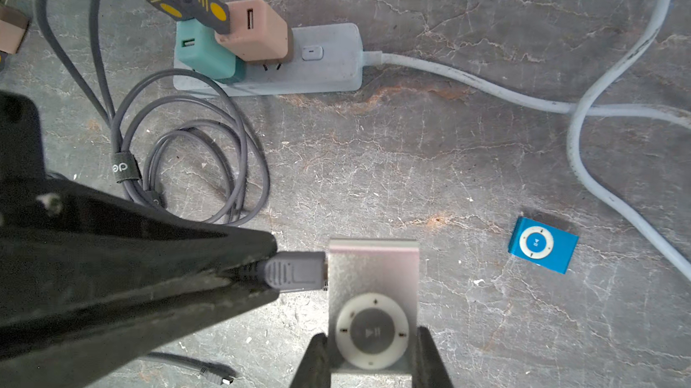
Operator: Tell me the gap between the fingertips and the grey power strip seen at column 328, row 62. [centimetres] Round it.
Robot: 20 cm.
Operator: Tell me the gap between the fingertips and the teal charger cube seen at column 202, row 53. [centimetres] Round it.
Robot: 21 cm.
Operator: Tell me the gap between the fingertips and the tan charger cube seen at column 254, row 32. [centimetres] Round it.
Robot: 20 cm.
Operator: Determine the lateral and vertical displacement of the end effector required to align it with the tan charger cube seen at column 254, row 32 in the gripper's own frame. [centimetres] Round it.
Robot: Left by 8 cm, up by 10 cm.
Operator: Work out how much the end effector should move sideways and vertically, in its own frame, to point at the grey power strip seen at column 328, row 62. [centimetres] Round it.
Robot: Left by 3 cm, up by 8 cm.
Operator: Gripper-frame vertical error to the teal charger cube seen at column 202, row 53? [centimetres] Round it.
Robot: Up by 8 cm.
